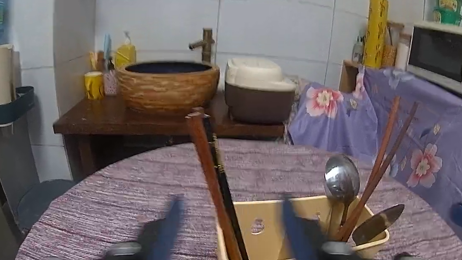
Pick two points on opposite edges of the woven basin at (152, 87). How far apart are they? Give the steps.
True size ≈ 33.5 cm
Opposite edges: (119, 86), (216, 87)
Size in pixels = sqrt((216 - 119)^2 + (87 - 86)^2) = 97 px
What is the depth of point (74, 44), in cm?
83.2
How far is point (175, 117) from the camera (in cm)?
82.3
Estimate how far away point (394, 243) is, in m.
0.35
